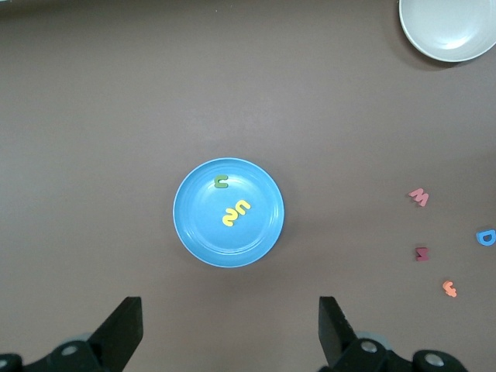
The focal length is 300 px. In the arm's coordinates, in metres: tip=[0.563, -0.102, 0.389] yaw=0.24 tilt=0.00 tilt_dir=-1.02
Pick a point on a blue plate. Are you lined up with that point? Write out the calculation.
Blue plate: at (221, 244)
Going straight down, the gripper lands at: (244, 204)
Offset right in the image ~ -0.045 m
Offset up in the image ~ -0.074 m
Image right, in the arm's axes = (cos(yaw), sin(yaw)) = (cos(0.24), sin(0.24)) = (0.971, 0.238)
Image up, in the arm's axes = (-sin(yaw), cos(yaw)) = (-0.238, 0.971)
Move = offset right * image right + offset up * image up = -0.045 * (0.971, 0.238) + (-0.074) * (-0.238, 0.971) = (-0.026, -0.083) m
New position = tip + move = (0.563, -0.102) + (-0.026, -0.083) = (0.537, -0.185) m
Distance to move = sqrt((-0.026)**2 + (-0.083)**2) = 0.087 m
Lined up (within 0.02 m)? 0.087 >= 0.02, so no
